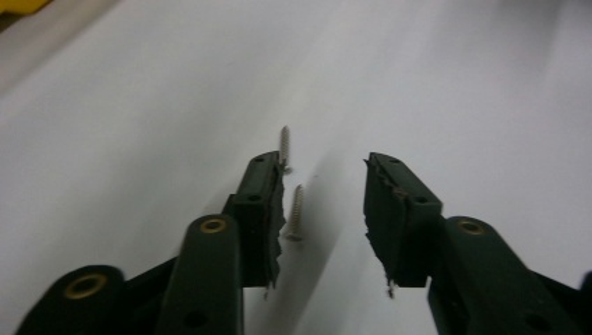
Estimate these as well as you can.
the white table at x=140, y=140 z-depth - 5.3 inches
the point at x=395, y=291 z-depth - 4.8 inches
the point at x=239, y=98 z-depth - 5.9 inches
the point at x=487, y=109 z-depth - 6.5 inches
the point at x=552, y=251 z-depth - 5.4 inches
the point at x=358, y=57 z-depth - 6.6 inches
